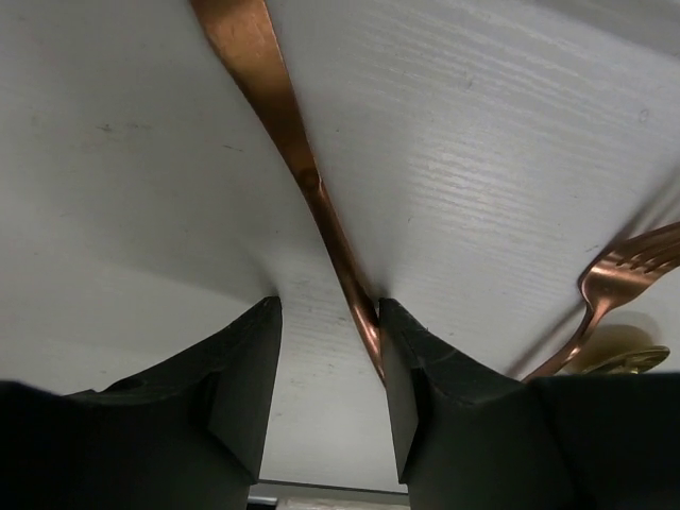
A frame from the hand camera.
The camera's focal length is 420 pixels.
Input: Can you tell how much farther the camera is from the spot at pixel 353,287 than from the spot at pixel 495,15 in cm? Leave out the unit.
Output: 5.3
Input: the depth at the copper knife at 250,54 in cm? Leave out the unit.
Output: 9.4
Input: How far is the spot at pixel 63,310 from me, looking through this camera in cm? Leave out the unit.
Output: 15.0
Input: Looking from the camera, how much further away is the spot at pixel 118,344 than the spot at pixel 205,277 in cm? Leave out the unit.
Output: 2.3
Input: The spot at pixel 648,21 and the spot at pixel 647,219: which one is nearer to the camera?
Output: spot at pixel 648,21
Input: Find the distance between the copper knife at 250,54 and the spot at pixel 118,344. Use cm. Leave out the unit.
Output: 12.6
